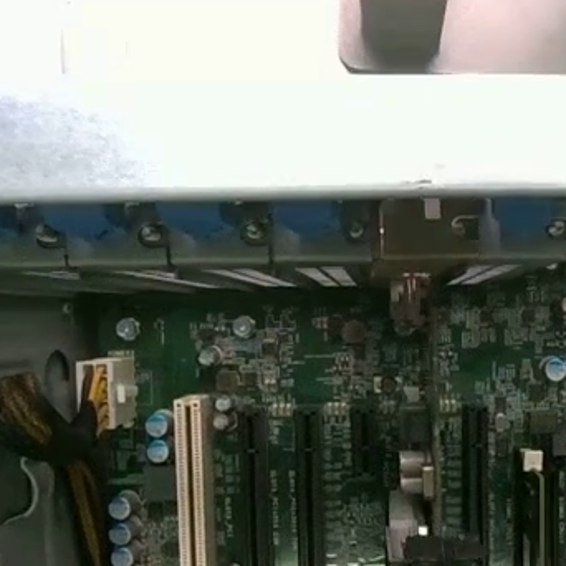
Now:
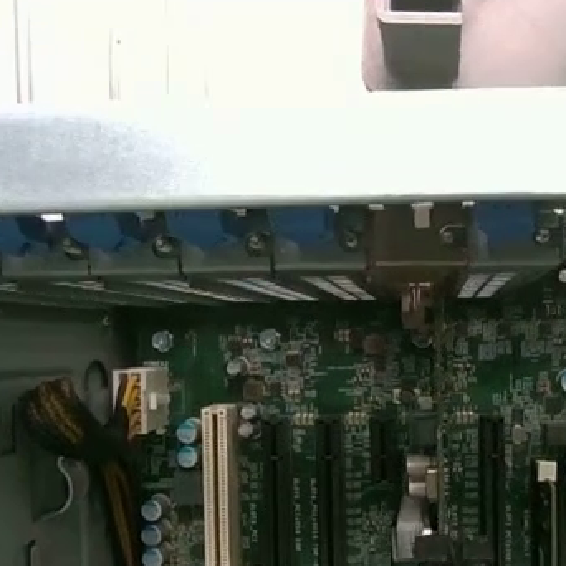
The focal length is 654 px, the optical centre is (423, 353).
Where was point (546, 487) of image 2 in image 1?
[533, 477]
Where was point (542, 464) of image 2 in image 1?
[527, 453]
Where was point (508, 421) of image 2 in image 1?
[492, 409]
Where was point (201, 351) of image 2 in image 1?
[169, 339]
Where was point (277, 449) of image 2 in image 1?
[254, 441]
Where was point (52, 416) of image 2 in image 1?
[16, 414]
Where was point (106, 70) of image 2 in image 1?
[58, 34]
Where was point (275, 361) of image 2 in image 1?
[250, 350]
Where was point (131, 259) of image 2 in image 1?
[115, 248]
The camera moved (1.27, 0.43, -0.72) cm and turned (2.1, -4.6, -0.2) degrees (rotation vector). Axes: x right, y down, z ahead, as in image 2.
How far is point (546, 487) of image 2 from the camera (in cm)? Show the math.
Match in image 1: (533, 477)
Lens distortion: small
With the camera's turn undone = (533, 477) rotated by (-2.1, 4.6, 0.2) degrees = (588, 505)
Disparity in x = 588 - 546 = 42 px
Pixels from centre = 588 - 423 = 165 px
Depth = (focal length × move right - pixels from centre × move ahead) / disparity = (654 × 1.27 - 165 × (-0.72)) / 42 = (830.58 - (-118.8)) / 42 = 949.38 / 42 = 22.6 cm
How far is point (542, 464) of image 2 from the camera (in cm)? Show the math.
Match in image 1: (527, 453)
Lens distortion: small
With the camera's turn undone = (527, 453) rotated by (-2.1, 4.6, 0.2) degrees = (582, 480)
Disparity in x = 582 - 542 = 40 px
Pixels from centre = 582 - 423 = 159 px
Depth = (focal length × move right - pixels from centre × move ahead) / disparity = (654 × 1.27 - 159 × (-0.72)) / 40 = (830.58 - (-114.48)) / 40 = 945.06 / 40 = 23.6 cm
